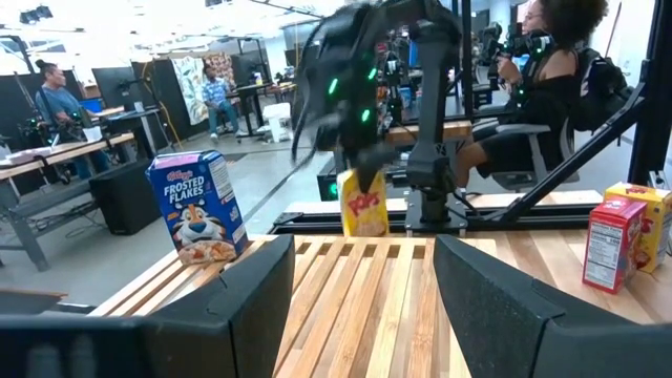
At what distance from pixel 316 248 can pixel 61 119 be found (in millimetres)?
3975

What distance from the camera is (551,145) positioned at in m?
1.927

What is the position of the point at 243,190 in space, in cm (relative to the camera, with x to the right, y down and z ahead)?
(-105.6, -1.1, 377.0)

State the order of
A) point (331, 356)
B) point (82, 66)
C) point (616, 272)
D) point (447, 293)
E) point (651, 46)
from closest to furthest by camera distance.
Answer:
point (447, 293), point (331, 356), point (616, 272), point (651, 46), point (82, 66)

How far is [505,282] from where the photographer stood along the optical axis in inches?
2.85

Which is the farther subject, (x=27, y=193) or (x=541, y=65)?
(x=27, y=193)

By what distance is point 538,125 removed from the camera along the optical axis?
6.260ft

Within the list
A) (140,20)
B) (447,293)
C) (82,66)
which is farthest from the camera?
(140,20)

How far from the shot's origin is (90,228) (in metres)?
3.340

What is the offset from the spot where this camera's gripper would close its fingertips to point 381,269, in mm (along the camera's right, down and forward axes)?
(34, 61, 239)

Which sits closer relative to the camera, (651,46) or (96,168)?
(651,46)

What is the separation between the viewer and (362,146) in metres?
0.524

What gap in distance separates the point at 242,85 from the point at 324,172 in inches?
135.49

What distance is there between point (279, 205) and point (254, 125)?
8.850ft

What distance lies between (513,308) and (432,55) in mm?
654

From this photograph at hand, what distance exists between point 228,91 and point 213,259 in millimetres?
5293

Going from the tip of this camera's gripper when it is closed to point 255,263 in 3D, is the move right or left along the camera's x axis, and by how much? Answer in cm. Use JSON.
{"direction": "left", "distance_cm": 3.0}

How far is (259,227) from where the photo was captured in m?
2.848

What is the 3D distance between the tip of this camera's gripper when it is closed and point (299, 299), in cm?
23.5

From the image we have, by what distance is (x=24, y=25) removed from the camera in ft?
11.935

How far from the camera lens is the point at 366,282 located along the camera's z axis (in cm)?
33.2

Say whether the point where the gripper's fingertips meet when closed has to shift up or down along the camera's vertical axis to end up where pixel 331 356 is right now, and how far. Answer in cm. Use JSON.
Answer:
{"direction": "down", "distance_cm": 10.5}

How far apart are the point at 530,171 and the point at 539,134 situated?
0.231 m

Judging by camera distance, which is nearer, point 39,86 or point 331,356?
point 331,356

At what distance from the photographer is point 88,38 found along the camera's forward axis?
4069 millimetres

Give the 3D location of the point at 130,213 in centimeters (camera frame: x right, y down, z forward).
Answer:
(-188.4, 20.0, 306.1)

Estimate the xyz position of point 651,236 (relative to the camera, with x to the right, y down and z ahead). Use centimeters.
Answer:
(46.8, 6.7, 50.2)
